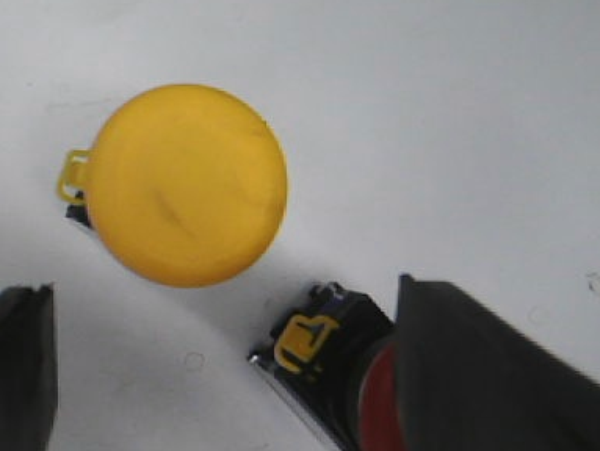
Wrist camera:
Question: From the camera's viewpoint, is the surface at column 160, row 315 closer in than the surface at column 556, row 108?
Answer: Yes.

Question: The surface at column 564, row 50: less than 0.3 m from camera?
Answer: Yes.

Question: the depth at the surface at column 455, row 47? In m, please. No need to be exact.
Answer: Depth: 0.24 m.

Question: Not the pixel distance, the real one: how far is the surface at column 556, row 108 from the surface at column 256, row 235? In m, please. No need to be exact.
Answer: The distance is about 0.15 m.

